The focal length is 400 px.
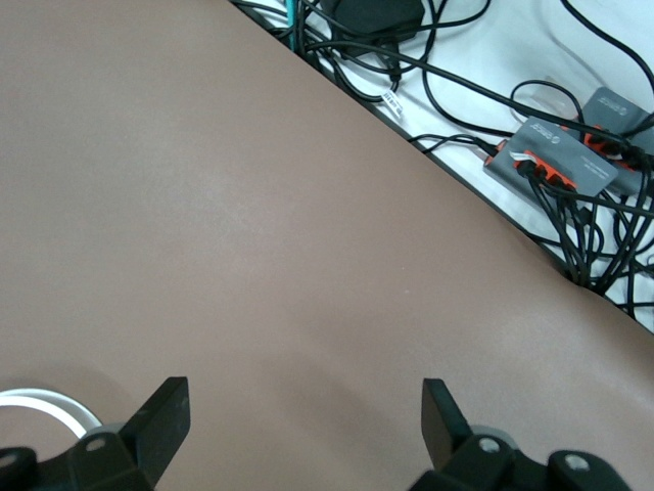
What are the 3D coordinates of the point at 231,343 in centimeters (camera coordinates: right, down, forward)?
(-9.0, 8.5, 36.2)

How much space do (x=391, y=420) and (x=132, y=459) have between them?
29.9 cm

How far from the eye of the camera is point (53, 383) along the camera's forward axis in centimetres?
35.2

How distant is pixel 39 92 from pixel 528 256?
0.49 meters

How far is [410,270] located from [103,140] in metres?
0.31

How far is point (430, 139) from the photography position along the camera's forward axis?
38.9cm

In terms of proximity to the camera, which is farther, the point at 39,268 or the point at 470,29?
the point at 470,29

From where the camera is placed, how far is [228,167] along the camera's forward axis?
373 millimetres

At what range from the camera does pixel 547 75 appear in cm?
39.7

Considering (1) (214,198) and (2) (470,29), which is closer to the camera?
(1) (214,198)

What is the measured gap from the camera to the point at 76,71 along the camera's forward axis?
1.218 feet

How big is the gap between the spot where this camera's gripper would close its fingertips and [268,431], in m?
0.22

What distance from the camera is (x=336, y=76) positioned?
1.294 ft

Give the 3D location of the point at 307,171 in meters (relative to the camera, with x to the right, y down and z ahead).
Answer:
(-0.022, -0.074, 0.376)

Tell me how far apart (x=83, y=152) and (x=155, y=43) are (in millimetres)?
125

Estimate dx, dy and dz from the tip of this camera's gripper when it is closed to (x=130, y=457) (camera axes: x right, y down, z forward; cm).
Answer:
(-4.4, -0.6, -5.8)

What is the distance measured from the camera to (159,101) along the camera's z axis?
0.37 m

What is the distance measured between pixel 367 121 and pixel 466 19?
14.7cm

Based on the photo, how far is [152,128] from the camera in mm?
371

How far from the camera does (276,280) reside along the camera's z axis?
1.207ft

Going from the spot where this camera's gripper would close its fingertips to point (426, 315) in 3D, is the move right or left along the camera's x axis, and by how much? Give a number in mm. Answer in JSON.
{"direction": "right", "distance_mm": 101}

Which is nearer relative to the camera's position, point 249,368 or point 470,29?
point 249,368

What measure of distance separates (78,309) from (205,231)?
0.14 m

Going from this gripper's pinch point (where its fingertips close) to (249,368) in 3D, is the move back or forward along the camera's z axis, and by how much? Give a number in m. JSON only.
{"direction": "forward", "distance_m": 0.197}

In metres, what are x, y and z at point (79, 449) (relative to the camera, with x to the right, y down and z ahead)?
(-0.066, 0.052, 0.103)
